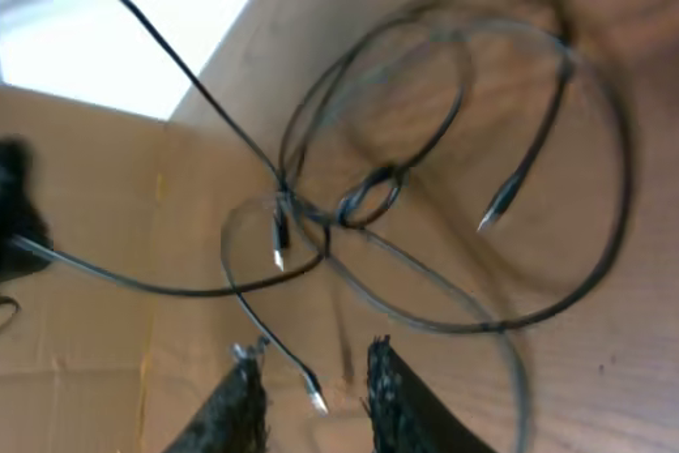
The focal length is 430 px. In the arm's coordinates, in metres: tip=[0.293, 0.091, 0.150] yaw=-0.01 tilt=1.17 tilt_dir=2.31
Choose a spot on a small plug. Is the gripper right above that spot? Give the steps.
Small plug: at (280, 217)
Where the gripper would land: (632, 380)
Offset right in the picture ~ -0.306 m
Offset up in the picture ~ 0.165 m
Picture right, in the arm's axes = (cos(yaw), sin(yaw)) = (cos(-0.01), sin(-0.01)) = (1.000, -0.010)
Picture up, in the arm's axes = (-sin(yaw), cos(yaw)) = (0.010, 1.000)
Move = offset right * picture right + offset up * picture up = -0.306 * (1.000, -0.010) + 0.165 * (0.010, 1.000) = (-0.304, 0.168) m
Target = tip + move = (0.293, 0.091) + (-0.304, 0.168) = (-0.011, 0.259) m
Length of the move = sqrt((-0.304)**2 + 0.168**2) = 0.347 m
Lined up (within 0.02 m)? 0.347 >= 0.02, so no
